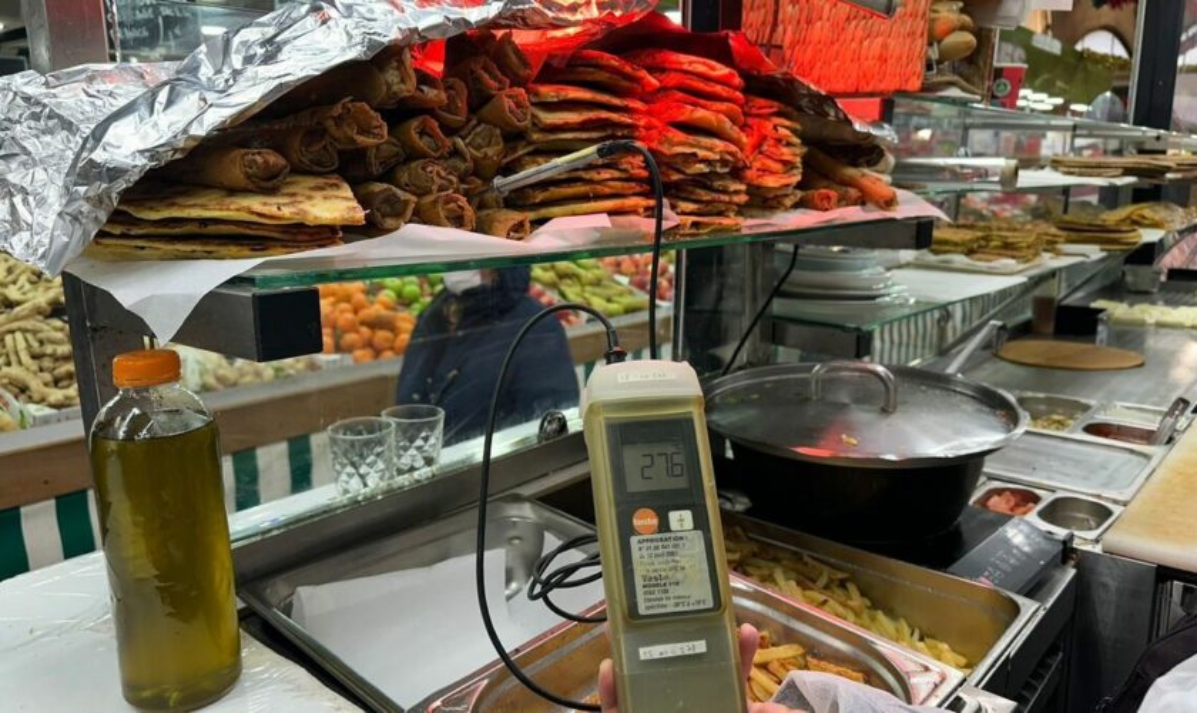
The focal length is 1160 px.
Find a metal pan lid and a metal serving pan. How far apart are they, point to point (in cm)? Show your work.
Metal pan lid: at (862, 412), depth ≈ 145.2 cm
Metal serving pan: at (919, 595), depth ≈ 135.4 cm
Gap across the image ≈ 21.2 cm
Depth gap = 145.2 - 135.4 = 9.8 cm
Straight-line distance = √(gap across the image² + depth gap²) = √(21.2² + 9.8²) = 23.4 cm
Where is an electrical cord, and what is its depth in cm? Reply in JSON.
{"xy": [656, 224], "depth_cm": 106.8}
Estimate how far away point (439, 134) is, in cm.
110.7
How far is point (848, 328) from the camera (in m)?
1.756
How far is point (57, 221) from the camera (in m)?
0.914
